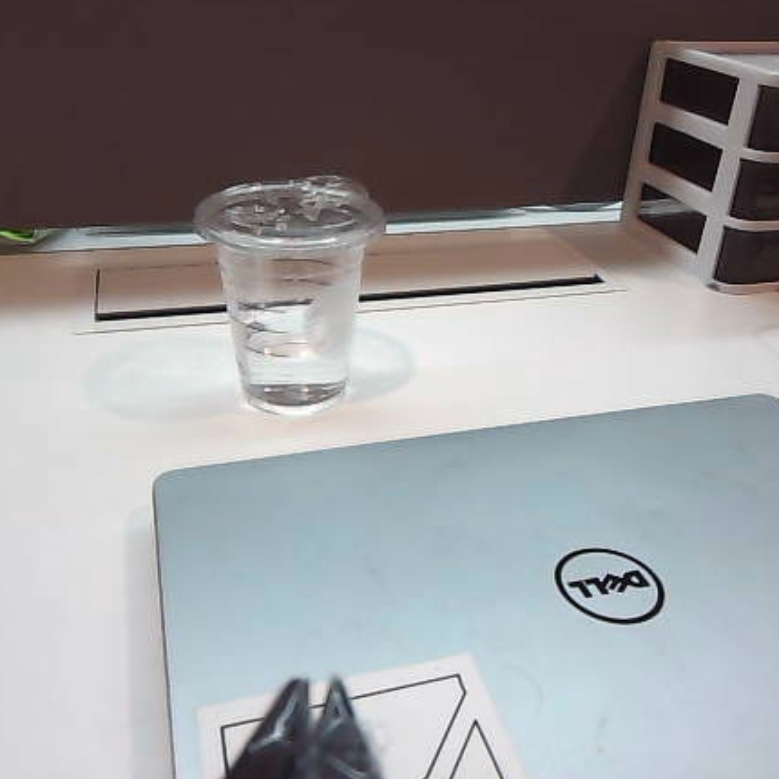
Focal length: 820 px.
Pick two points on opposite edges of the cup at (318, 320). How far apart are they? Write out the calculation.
Actual size: about 12.1 cm
Opposite edges: (278, 182), (341, 396)
Apparent size = sqrt((341 - 278)^2 + (396 - 182)^2) = 223 px
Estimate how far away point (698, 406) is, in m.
0.435
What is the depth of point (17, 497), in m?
0.377
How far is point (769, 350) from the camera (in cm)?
55.1
